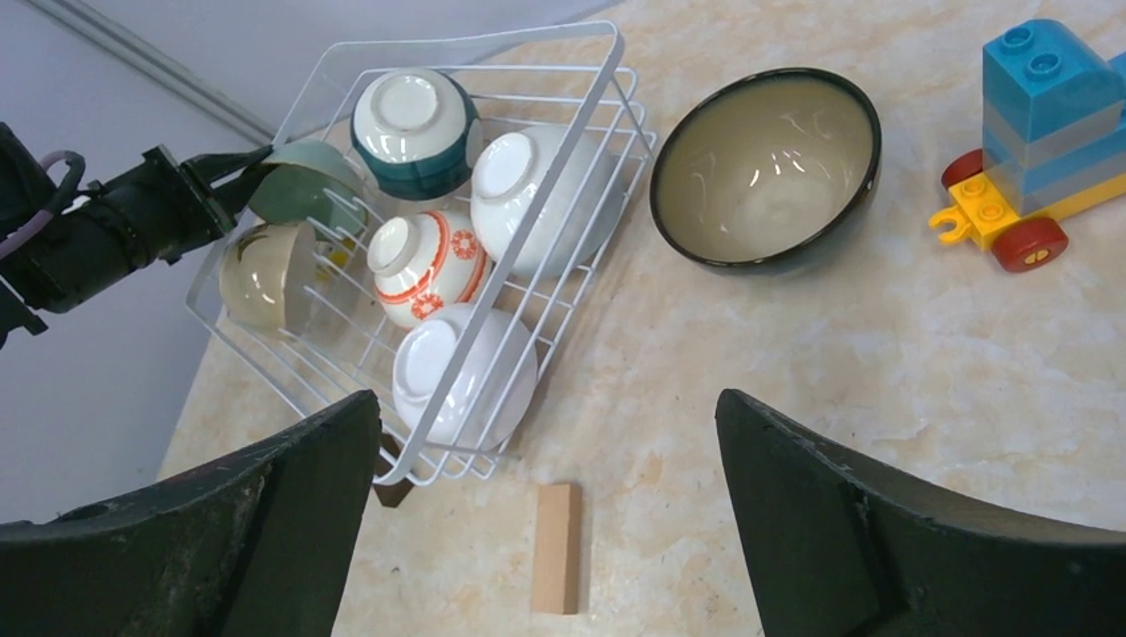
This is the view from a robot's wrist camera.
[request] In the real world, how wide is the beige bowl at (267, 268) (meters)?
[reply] 0.079 meters
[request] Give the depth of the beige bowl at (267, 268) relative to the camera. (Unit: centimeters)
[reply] 48.6 centimeters
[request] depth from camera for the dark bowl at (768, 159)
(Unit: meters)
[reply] 0.352 meters
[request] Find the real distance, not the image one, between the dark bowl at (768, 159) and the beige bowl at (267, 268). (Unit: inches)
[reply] 15.9 inches
